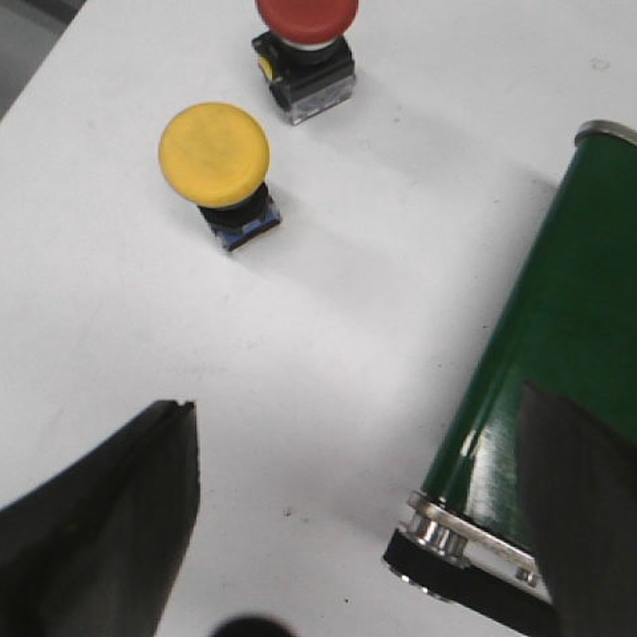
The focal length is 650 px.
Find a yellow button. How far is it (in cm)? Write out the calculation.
Pixel: (212, 151)
Opposite edges: (159, 155), (268, 155)
Size in pixels = 268 - 159 = 109 px
Physical size: about 3.8 cm
Distance = focal length * physical size / size in pixels = 650 * 3.8 / 109 = 22.7 cm
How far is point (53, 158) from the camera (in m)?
0.30
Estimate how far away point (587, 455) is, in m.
0.10
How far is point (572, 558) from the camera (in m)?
0.10
